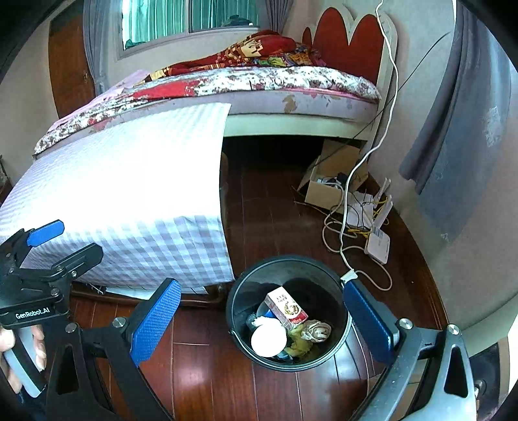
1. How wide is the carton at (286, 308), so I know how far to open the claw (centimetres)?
Roughly 6.2 cm
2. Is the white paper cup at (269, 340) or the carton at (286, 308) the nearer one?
The white paper cup
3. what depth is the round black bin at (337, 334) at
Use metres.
Roughly 0.327 m
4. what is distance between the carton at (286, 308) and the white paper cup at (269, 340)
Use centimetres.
Roughly 11.5 cm
